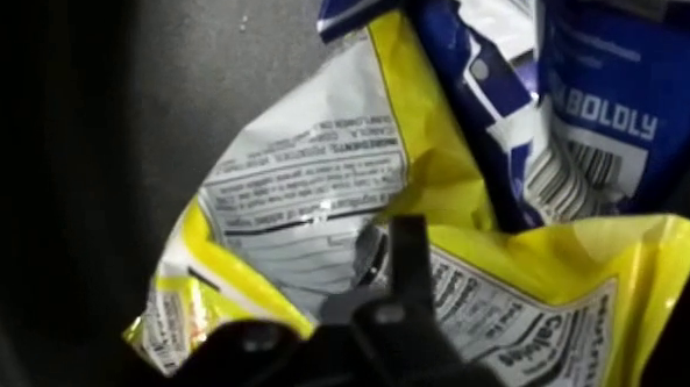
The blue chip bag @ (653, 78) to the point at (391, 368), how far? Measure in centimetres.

The distance is about 11.0 centimetres.

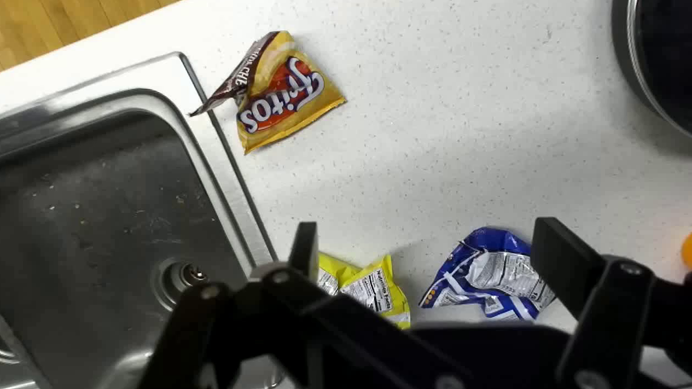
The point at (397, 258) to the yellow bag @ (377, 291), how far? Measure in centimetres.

The distance is about 7.0 centimetres.

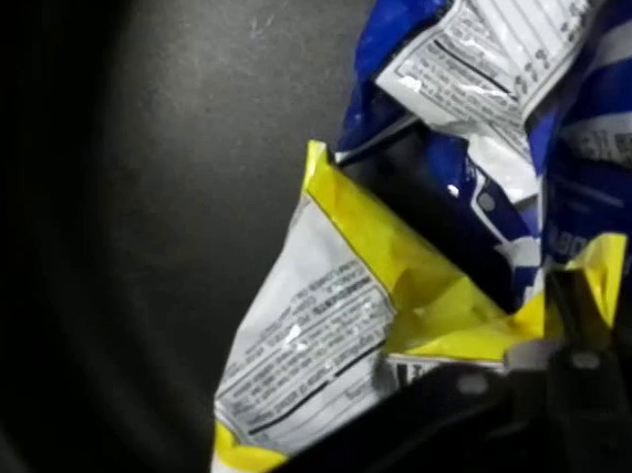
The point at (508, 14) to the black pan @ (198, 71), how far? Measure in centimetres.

The distance is about 11.9 centimetres.

